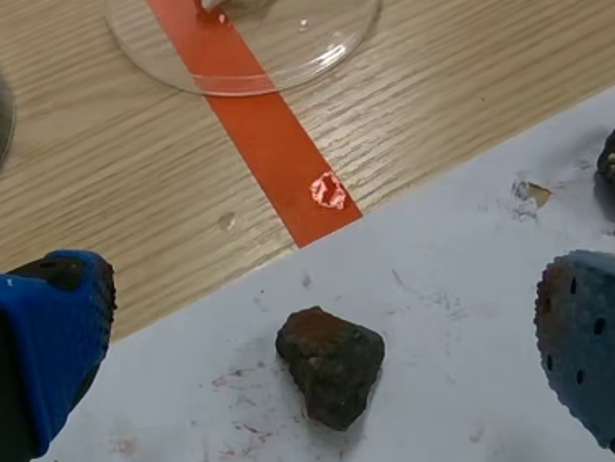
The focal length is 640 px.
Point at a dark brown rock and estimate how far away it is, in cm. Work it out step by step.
Pixel: (333, 356)
Opposite edges: (276, 346), (371, 387)
Size in the image = √((371 - 276)² + (387 - 346)²) = 103 px
Actual size ≈ 2.4 cm
Depth = focal length × actual size / size in the image = 640 × 2.4 / 103 = 14.9 cm
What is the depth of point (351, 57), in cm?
19.8
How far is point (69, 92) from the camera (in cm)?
20.0
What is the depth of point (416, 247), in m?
0.171
